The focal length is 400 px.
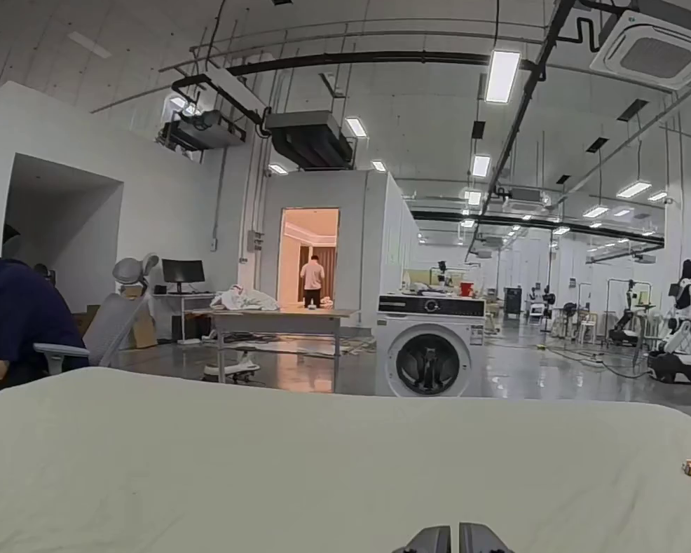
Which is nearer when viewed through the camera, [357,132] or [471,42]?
[471,42]

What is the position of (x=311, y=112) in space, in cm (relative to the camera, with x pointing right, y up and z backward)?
(-64.1, 256.5, -609.0)

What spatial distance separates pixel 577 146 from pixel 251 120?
7.03 m

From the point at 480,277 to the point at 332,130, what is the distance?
403.5 cm

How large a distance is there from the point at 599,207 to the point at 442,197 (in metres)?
3.49

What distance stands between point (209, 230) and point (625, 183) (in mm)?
8596

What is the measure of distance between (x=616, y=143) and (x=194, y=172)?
8.95m

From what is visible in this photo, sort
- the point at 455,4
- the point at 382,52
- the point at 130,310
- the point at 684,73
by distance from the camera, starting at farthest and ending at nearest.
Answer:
the point at 455,4 → the point at 382,52 → the point at 684,73 → the point at 130,310

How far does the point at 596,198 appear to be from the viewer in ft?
24.31

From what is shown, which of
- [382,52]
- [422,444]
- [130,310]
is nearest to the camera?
[422,444]

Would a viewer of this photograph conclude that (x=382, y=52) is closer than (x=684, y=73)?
No

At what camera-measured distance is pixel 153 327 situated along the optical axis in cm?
581.2

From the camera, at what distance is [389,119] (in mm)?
9022

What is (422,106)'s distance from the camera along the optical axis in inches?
340.59

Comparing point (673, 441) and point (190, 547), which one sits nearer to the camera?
point (190, 547)

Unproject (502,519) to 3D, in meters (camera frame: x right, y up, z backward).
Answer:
(0.185, -0.304, -0.407)

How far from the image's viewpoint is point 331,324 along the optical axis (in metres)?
2.27

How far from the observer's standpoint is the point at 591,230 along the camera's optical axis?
7.03m

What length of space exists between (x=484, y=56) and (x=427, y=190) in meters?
4.90

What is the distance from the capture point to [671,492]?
15.42 inches

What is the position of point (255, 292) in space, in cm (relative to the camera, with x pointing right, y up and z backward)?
(-57.1, -8.7, -252.1)

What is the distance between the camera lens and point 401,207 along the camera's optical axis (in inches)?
324.92

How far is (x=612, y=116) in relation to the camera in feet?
23.00
